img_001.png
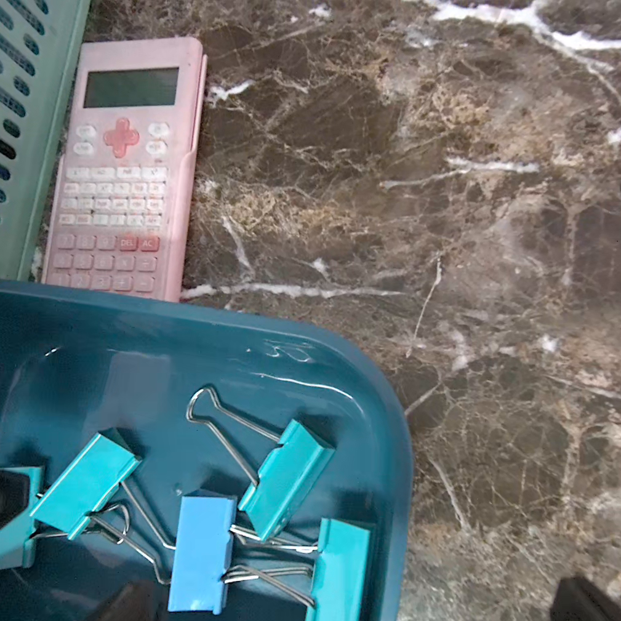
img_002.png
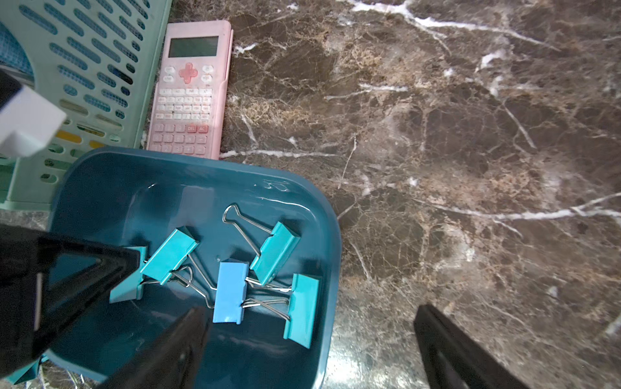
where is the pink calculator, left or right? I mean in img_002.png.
left
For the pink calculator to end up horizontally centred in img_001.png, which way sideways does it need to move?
right
